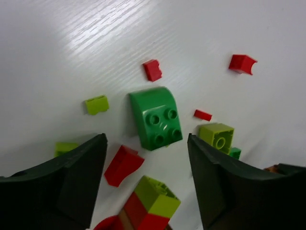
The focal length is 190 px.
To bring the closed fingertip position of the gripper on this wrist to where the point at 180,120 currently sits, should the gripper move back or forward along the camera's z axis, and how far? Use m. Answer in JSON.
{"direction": "forward", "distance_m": 0.041}

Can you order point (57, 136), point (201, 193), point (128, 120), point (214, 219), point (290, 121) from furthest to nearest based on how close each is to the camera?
point (290, 121), point (128, 120), point (57, 136), point (201, 193), point (214, 219)

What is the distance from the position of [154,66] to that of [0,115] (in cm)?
11.0

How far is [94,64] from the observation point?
0.135 m

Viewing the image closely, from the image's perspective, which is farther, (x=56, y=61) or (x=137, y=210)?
(x=137, y=210)

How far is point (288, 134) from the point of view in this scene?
317mm

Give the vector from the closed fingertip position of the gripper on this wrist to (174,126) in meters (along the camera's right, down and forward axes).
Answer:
(0.023, -0.009, 0.004)

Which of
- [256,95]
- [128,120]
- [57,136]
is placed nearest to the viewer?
[57,136]

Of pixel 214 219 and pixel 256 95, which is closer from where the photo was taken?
pixel 214 219

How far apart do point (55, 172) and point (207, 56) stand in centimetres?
16.4

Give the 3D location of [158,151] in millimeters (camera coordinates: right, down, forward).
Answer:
(4, 37, 189)

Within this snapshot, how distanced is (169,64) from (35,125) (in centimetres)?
11.6

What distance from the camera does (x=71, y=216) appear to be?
0.288ft

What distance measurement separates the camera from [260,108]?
0.835ft

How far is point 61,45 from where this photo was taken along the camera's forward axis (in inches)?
4.82

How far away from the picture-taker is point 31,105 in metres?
0.124

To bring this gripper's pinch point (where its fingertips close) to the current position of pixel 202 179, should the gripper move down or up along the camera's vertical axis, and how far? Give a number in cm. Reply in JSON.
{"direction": "down", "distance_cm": 1.7}

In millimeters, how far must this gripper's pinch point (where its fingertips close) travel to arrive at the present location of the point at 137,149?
30

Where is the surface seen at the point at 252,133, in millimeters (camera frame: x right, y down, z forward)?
(138, 25, 262)

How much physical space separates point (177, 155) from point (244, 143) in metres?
0.114

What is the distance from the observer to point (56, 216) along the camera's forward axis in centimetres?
7.4

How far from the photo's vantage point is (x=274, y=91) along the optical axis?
259 mm

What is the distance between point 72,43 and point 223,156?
4.62 inches

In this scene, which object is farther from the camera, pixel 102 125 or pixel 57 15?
pixel 102 125

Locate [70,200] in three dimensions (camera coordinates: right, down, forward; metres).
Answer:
(-0.039, 0.039, 0.086)

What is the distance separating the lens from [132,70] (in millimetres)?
151

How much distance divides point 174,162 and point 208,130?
0.050m
